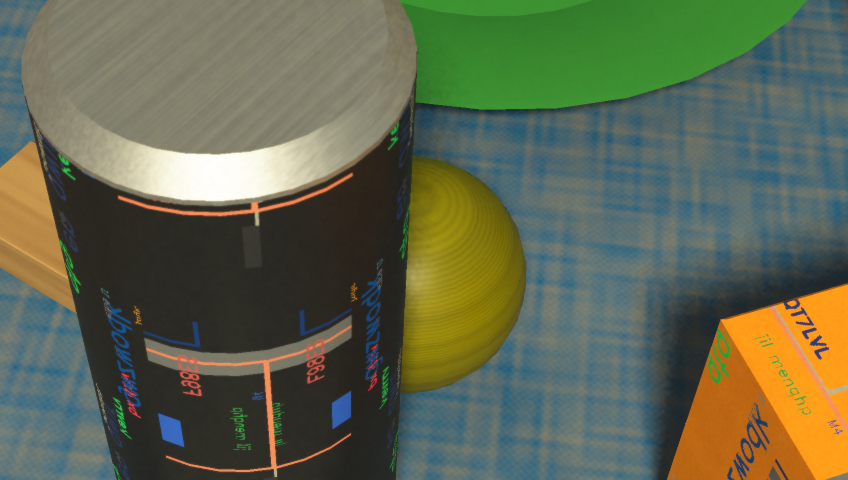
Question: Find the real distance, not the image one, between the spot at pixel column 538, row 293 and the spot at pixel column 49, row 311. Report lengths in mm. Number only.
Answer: 110

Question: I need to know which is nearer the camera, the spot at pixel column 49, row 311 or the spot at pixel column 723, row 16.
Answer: spot at pixel column 49, row 311

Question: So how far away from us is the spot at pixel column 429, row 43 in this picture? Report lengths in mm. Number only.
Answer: 375

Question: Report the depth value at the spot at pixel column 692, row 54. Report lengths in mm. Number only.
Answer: 372

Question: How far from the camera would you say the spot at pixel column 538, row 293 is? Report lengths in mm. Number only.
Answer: 340

